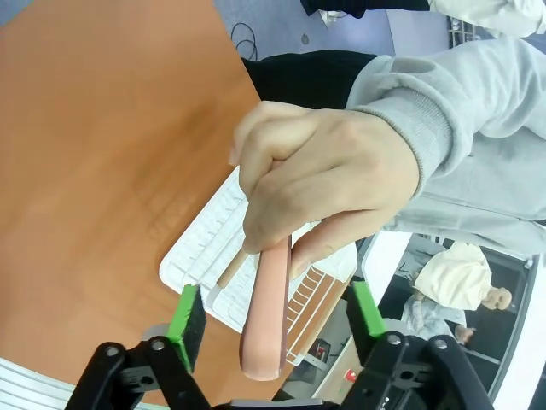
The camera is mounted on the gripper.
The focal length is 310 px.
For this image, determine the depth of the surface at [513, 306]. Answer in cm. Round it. 404 cm
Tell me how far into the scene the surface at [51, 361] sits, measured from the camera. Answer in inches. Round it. 13 in
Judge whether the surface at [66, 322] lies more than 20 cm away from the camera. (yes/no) yes
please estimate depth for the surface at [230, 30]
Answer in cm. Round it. 133 cm
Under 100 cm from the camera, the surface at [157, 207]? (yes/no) yes
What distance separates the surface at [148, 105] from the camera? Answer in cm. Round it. 38 cm
